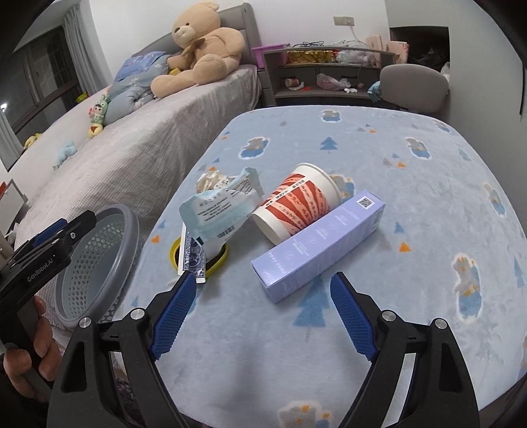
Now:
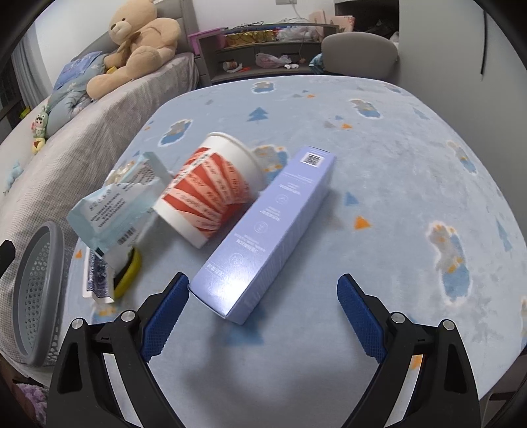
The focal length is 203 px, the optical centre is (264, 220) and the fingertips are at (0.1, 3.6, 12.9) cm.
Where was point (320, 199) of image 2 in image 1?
[369, 229]
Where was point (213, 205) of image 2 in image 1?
[305, 219]
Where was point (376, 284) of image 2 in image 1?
[409, 294]
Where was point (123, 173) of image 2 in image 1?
[213, 178]
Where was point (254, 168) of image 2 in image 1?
[335, 196]
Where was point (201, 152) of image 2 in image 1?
[297, 178]
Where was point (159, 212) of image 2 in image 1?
[263, 218]
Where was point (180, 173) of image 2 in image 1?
[280, 191]
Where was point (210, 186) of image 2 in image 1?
[305, 205]
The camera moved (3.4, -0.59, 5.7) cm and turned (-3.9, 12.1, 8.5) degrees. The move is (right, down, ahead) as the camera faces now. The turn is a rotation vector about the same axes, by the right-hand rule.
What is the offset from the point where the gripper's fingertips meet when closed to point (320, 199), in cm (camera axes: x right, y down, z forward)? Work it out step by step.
In image 1: (369, 229)
Lens distortion: too large to triangulate
Estimated depth ≈ 17.2 cm
Right of the camera ≈ 5.0 cm
Down from the camera ≈ -1.9 cm
Offset = (right, down, depth) − fingertips = (5.0, -1.9, 17.2) − (0.1, 3.6, 12.9) = (4.9, -5.5, 4.3) cm
Would closing now pinch that exact spot? no
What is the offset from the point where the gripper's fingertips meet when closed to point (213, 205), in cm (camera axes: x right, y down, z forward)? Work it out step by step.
In image 1: (305, 219)
Lens distortion: small
With the camera's turn undone = (305, 219) rotated by (3.9, -12.1, -8.5) degrees = (260, 203)
Disparity in x = 260 − 213 = 47 px
Pixels from centre = 260 − 264 = -4 px
Depth = (focal length × move right − pixels from centre × move ahead) / disparity = (203 × 3.4 − (-4) × 5.7) / 47 = (690.2 − (-22.8)) / 47 = 713 / 47 = 15.2 cm
Right of the camera = (x − centre x) × depth / focal length = (213 − 264) × 15.2 / 203 = -3.8 cm
Down from the camera = (y − centre y) × depth / focal length = (205 − 220) × 15.2 / 203 = -1.1 cm
Offset = (right, down, depth) − fingertips = (-3.8, -1.1, 15.2) − (0.1, 3.6, 12.9) = (-3.9, -4.7, 2.3) cm
Would closing now pinch that exact spot? no
